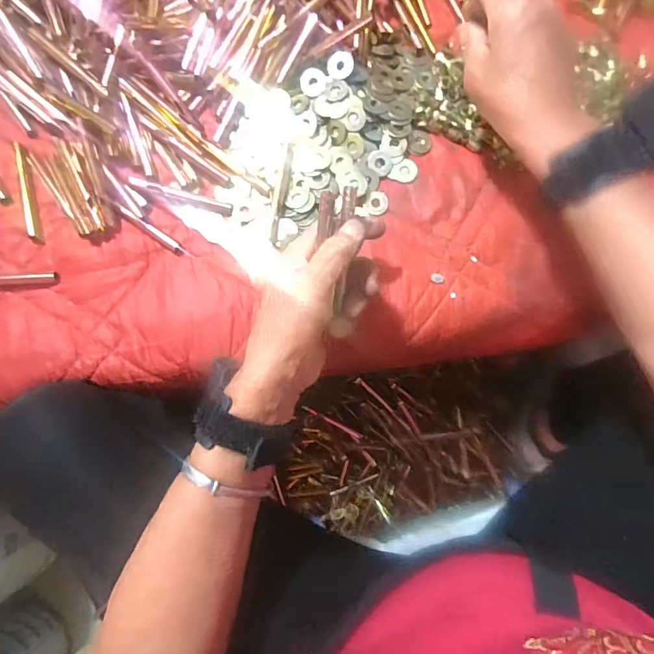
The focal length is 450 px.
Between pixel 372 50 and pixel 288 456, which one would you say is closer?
pixel 372 50

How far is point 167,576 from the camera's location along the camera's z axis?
278 millimetres

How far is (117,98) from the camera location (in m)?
0.386

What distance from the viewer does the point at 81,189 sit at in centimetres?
38.2

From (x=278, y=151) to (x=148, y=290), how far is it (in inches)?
6.46

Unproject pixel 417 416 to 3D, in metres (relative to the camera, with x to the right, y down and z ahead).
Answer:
(0.126, 0.126, 0.633)

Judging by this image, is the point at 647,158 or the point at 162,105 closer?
the point at 647,158

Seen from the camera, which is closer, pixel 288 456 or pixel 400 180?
pixel 400 180

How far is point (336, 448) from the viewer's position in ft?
2.146

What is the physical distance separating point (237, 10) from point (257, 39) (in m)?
0.030

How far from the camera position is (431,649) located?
286mm

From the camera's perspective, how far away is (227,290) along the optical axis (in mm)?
379

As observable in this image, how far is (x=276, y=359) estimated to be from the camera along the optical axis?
0.913 feet

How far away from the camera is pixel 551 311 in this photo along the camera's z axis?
39.5 cm

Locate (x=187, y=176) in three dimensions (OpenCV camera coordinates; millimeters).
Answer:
(-121, -131, 393)

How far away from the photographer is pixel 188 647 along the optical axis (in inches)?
10.41

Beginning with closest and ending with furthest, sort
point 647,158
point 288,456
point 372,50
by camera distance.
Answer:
point 647,158
point 372,50
point 288,456

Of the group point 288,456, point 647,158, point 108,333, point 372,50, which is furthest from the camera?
point 288,456

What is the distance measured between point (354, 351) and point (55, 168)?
0.991 ft

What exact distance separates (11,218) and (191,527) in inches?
12.03

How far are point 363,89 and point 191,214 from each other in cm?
18.5

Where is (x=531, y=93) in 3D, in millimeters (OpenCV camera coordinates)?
(139, -159, 309)

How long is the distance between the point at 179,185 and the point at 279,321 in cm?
18.9
